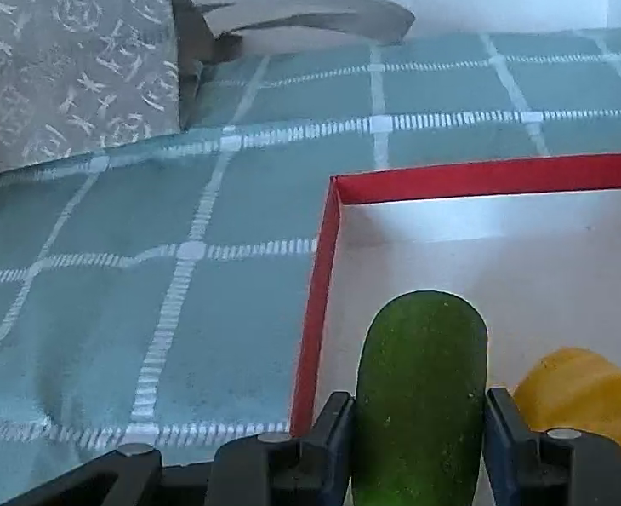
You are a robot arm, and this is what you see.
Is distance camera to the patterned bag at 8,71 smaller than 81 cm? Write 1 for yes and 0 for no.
1
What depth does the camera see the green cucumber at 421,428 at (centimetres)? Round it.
13
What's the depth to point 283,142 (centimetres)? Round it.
37
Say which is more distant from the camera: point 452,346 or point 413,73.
point 413,73
